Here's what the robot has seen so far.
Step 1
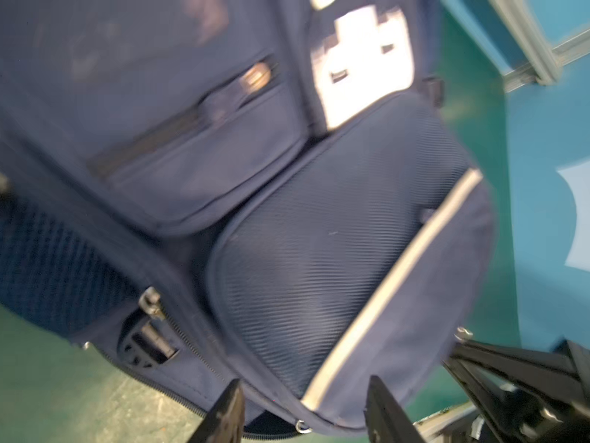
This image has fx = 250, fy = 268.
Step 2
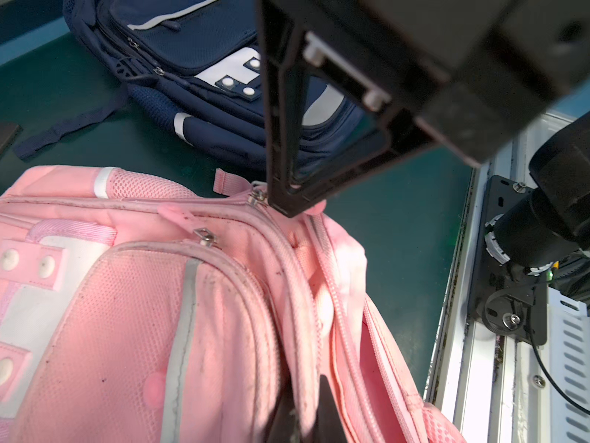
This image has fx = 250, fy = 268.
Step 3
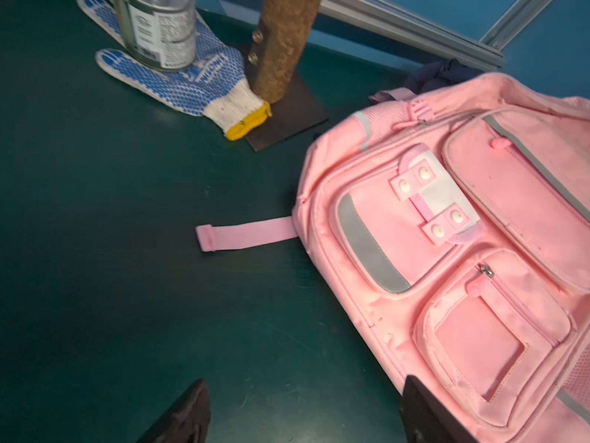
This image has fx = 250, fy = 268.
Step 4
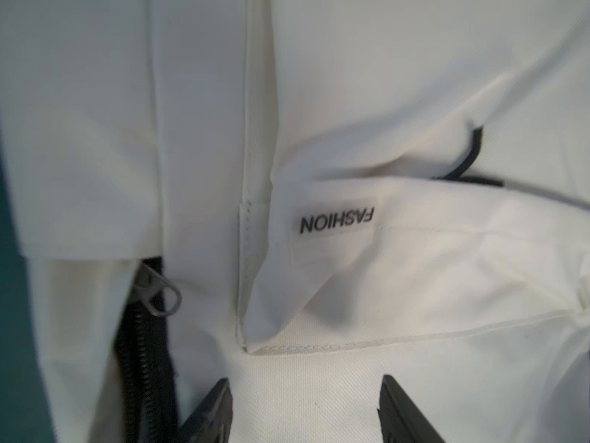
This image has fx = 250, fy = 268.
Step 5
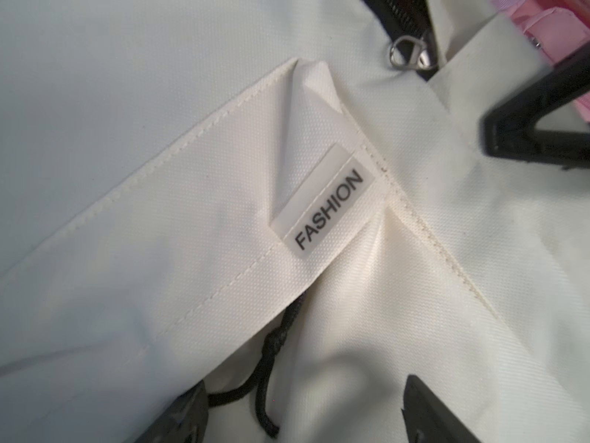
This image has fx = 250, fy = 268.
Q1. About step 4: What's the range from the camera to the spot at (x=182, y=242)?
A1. 100 millimeters

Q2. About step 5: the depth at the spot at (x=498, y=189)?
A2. 106 millimeters

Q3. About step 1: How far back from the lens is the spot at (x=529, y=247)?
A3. 513 millimeters

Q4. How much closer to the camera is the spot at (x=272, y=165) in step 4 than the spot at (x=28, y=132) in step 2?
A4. 206 millimeters

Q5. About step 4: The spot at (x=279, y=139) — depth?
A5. 107 millimeters

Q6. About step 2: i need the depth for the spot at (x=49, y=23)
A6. 398 millimeters

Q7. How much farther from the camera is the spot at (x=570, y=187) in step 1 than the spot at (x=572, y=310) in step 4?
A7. 306 millimeters

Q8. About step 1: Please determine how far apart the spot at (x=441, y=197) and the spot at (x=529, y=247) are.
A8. 524 millimeters

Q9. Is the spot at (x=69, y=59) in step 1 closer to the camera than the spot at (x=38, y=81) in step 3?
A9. Yep

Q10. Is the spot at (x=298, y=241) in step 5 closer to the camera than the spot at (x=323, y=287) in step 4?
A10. Yep

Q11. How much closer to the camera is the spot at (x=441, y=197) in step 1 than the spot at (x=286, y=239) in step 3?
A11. 80 millimeters

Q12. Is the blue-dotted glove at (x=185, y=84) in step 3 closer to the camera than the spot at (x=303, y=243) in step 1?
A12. Nope

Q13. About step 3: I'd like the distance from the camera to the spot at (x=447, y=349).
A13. 226 millimeters

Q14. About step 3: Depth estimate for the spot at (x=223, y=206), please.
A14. 254 millimeters

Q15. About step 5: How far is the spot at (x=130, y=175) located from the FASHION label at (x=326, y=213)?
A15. 70 millimeters

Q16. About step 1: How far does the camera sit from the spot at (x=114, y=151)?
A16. 103 millimeters

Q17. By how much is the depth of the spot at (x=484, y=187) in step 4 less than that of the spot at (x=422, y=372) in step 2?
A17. 73 millimeters

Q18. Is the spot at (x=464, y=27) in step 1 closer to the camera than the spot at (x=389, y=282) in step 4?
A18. Nope

